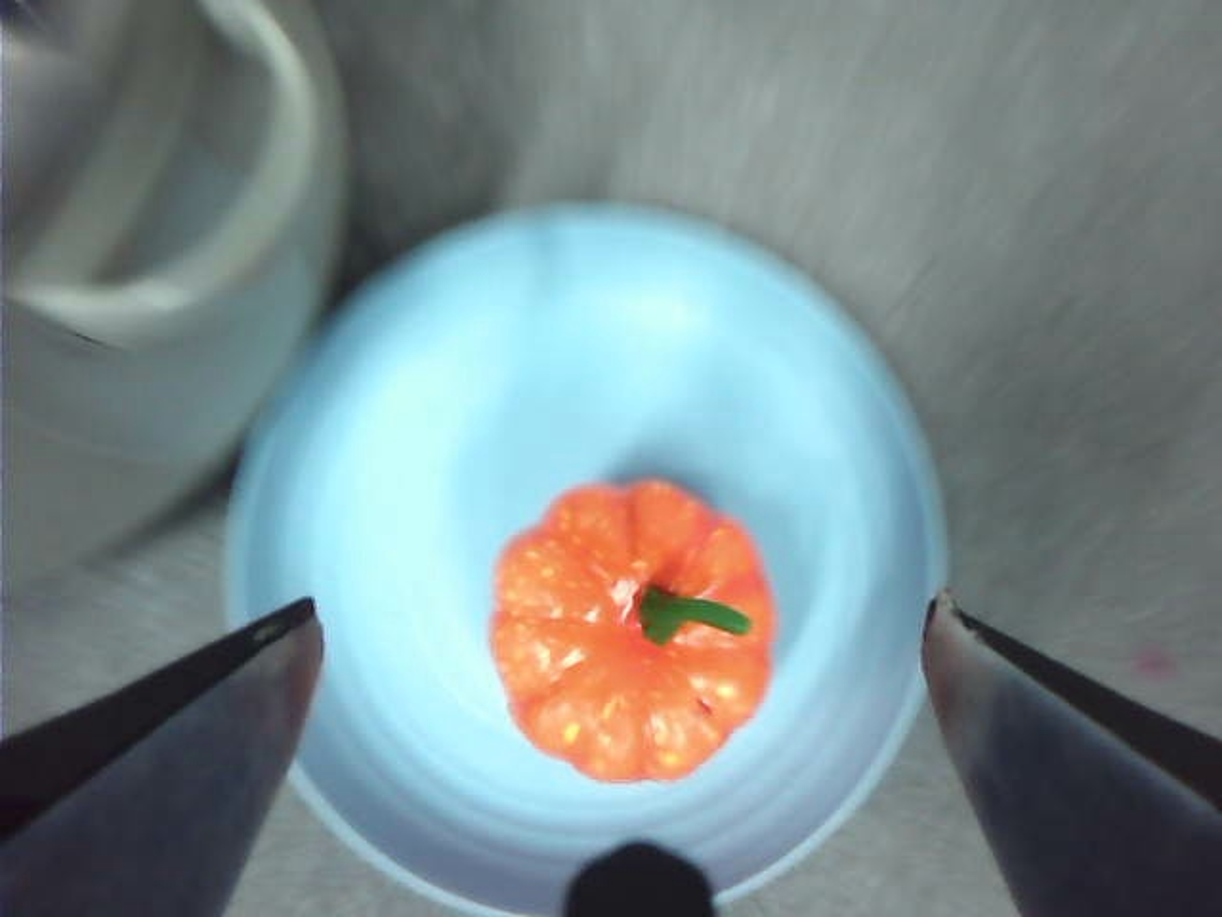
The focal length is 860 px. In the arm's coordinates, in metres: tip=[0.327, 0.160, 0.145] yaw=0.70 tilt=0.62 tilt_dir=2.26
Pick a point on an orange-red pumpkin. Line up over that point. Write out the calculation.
Orange-red pumpkin: at (631, 627)
Where the gripper would land: (619, 641)
Offset right in the image ≈ 0.003 m
Offset up in the image ≈ 0.003 m
Image right, in the arm's axes = (cos(yaw), sin(yaw)) = (cos(0.70), sin(0.70)) = (0.765, 0.644)
Image up, in the arm's axes = (-sin(yaw), cos(yaw)) = (-0.644, 0.765)
Move = offset right × image right + offset up × image up = 0.003 × (0.765, 0.644) + 0.003 × (-0.644, 0.765) = (0.000, 0.004) m
New position = tip + move = (0.327, 0.160) + (0.000, 0.004) = (0.327, 0.164) m
Length of the move = √(0.000² + 0.004²) = 0.004 m
Lined up to begin with (within 0.02 m)? 0.004 < 0.02, so yes
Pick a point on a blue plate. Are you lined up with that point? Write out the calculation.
Blue plate: at (422, 402)
Where the gripper would land: (619, 641)
Offset right in the image ≈ -0.063 m
Offset up in the image ≈ 0.075 m
Image right, in the arm's axes = (cos(yaw), sin(yaw)) = (cos(0.70), sin(0.70)) = (0.765, 0.644)
Image up, in the arm's axes = (-sin(yaw), cos(yaw)) = (-0.644, 0.765)
Move = offset right × image right + offset up × image up = -0.063 × (0.765, 0.644) + 0.075 × (-0.644, 0.765) = (-0.096, 0.017) m
New position = tip + move = (0.327, 0.160) + (-0.096, 0.017) = (0.231, 0.177) m
Length of the move = √((-0.096)² + 0.017²) = 0.097 m
Lined up (within 0.02 m)? 0.097 ≥ 0.02, so no
